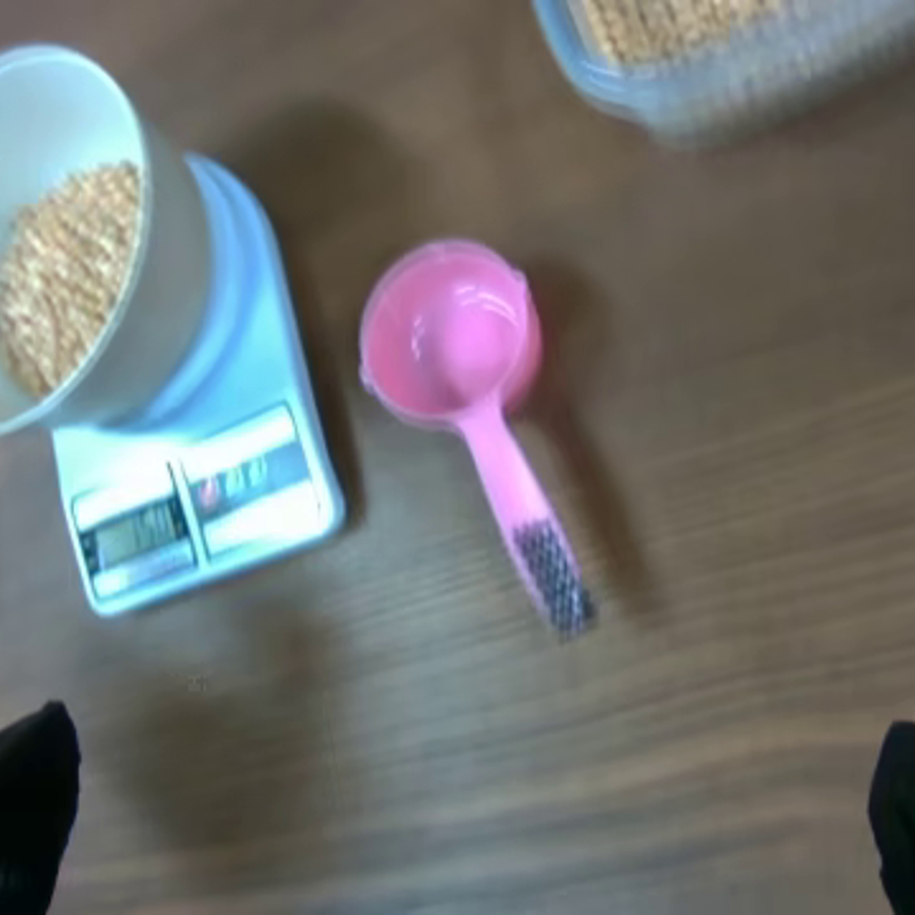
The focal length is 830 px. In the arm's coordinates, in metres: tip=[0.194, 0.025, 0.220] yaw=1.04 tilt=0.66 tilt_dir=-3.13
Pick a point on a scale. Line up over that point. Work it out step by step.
Scale: at (199, 484)
Going straight down, the gripper lands at: (713, 623)
Offset right in the picture: about -0.233 m
Offset up in the picture: about 0.058 m
Picture right, in the arm's axes = (cos(yaw), sin(yaw)) = (cos(1.04), sin(1.04)) = (0.506, 0.862)
Picture up, in the arm's axes = (-sin(yaw), cos(yaw)) = (-0.862, 0.506)
Move = offset right * picture right + offset up * picture up = -0.233 * (0.506, 0.862) + 0.058 * (-0.862, 0.506) = (-0.168, -0.171) m
Goal = tip + move = (0.194, 0.025) + (-0.168, -0.171) = (0.026, -0.146) m
Distance to move = sqrt((-0.168)^2 + (-0.171)^2) = 0.240 m
Lined up before the move (within 0.02 m)? 0.240 >= 0.02, so no
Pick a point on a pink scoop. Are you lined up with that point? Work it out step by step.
Pink scoop: at (448, 321)
Going straight down, the gripper lands at: (713, 623)
Offset right in the picture: about -0.107 m
Offset up in the picture: about 0.126 m
Picture right, in the arm's axes = (cos(yaw), sin(yaw)) = (cos(1.04), sin(1.04)) = (0.506, 0.862)
Picture up, in the arm's axes = (-sin(yaw), cos(yaw)) = (-0.862, 0.506)
Move = offset right * picture right + offset up * picture up = -0.107 * (0.506, 0.862) + 0.126 * (-0.862, 0.506) = (-0.163, -0.028) m
Goal = tip + move = (0.194, 0.025) + (-0.163, -0.028) = (0.031, -0.003) m
Distance to move = sqrt((-0.163)^2 + (-0.028)^2) = 0.165 m
Lined up (within 0.02 m)? 0.165 >= 0.02, so no
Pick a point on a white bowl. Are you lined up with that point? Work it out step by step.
White bowl: at (31, 123)
Going straight down, the gripper lands at: (713, 623)
Offset right in the picture: about -0.296 m
Offset up in the picture: about 0.225 m
Picture right, in the arm's axes = (cos(yaw), sin(yaw)) = (cos(1.04), sin(1.04)) = (0.506, 0.862)
Picture up, in the arm's axes = (-sin(yaw), cos(yaw)) = (-0.862, 0.506)
Move = offset right * picture right + offset up * picture up = -0.296 * (0.506, 0.862) + 0.225 * (-0.862, 0.506) = (-0.344, -0.141) m
Goal = tip + move = (0.194, 0.025) + (-0.344, -0.141) = (-0.150, -0.116) m
Distance to move = sqrt((-0.344)^2 + (-0.141)^2) = 0.372 m
Lined up (within 0.02 m)? 0.372 >= 0.02, so no
